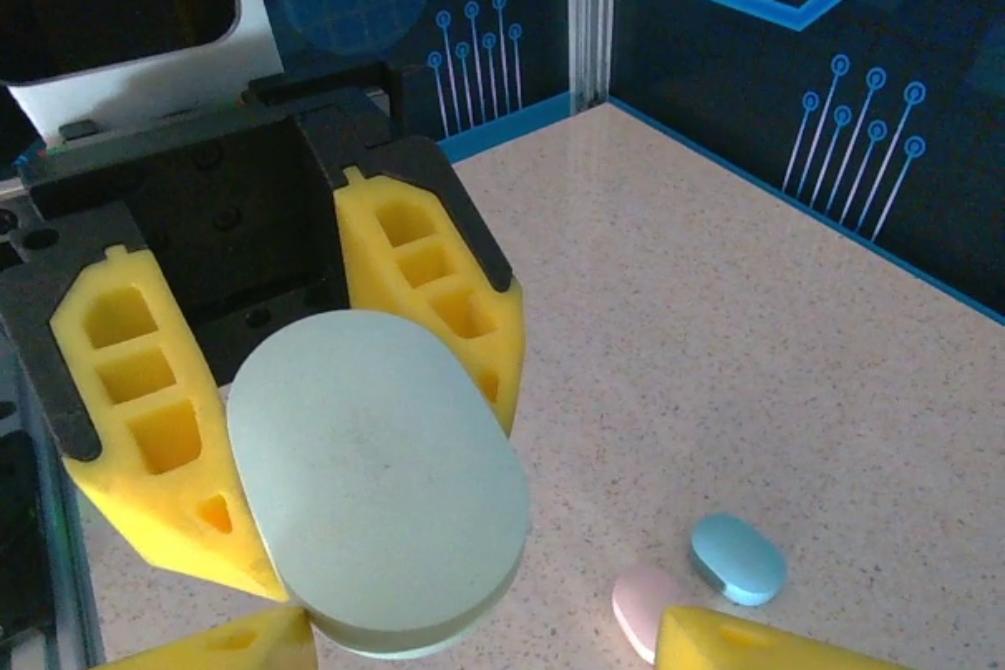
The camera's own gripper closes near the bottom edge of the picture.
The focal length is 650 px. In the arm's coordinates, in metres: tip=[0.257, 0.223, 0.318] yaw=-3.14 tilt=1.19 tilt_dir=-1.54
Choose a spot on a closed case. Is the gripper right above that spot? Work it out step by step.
Closed case: pixel (378, 485)
Where the gripper would land: (486, 640)
Error right in the image ≈ -0.014 m
Error up in the image ≈ 0.019 m
Image right, in the arm's axes = (cos(yaw), sin(yaw)) = (cos(-3.14), sin(-3.14)) = (-1.000, -0.002)
Image up, in the arm's axes = (-sin(yaw), cos(yaw)) = (0.002, -1.000)
Move = error right × image right + error up × image up = -0.014 × (-1.000, -0.002) + 0.019 × (0.002, -1.000) = (0.014, -0.019) m
Goal = tip + move = (0.257, 0.223) + (0.014, -0.019) = (0.271, 0.204) m
Length of the move = √(0.014² + (-0.019)²) = 0.024 m
Lined up (within 0.02 m)? 0.024 ≥ 0.02, so no
